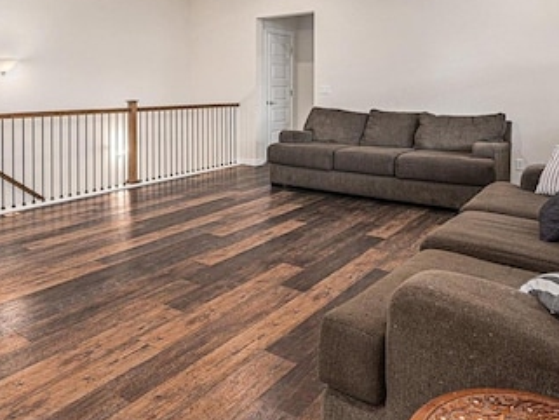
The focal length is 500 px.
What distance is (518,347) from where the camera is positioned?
1.23 m

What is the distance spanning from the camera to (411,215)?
4861 mm

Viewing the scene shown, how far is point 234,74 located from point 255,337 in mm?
5805

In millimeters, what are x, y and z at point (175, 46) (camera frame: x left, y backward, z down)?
(1677, -7737, -2637)

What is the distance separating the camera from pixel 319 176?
18.8 feet

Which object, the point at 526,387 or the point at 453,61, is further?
the point at 453,61

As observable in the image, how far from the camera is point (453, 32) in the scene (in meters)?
5.63

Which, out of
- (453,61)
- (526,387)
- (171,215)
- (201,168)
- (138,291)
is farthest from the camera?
(201,168)

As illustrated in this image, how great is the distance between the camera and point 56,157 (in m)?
6.66

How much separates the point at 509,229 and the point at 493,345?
1506 millimetres

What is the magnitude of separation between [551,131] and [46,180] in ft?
19.8

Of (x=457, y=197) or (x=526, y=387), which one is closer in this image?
(x=526, y=387)

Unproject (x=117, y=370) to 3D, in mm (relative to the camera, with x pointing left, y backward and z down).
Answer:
(688, -2225, 662)

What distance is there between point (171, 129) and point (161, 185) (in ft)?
5.78

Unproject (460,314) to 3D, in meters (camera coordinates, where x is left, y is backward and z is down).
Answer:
(-0.45, -1.30, 0.25)

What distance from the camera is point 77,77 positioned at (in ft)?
21.4

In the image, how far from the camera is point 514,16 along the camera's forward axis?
17.2ft

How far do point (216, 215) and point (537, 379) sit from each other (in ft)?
12.2

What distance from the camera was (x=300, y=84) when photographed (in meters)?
8.24

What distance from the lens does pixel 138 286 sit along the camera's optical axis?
3.09 m

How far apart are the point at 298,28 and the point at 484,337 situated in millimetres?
7459

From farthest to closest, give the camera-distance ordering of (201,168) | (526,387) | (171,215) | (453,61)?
1. (201,168)
2. (453,61)
3. (171,215)
4. (526,387)
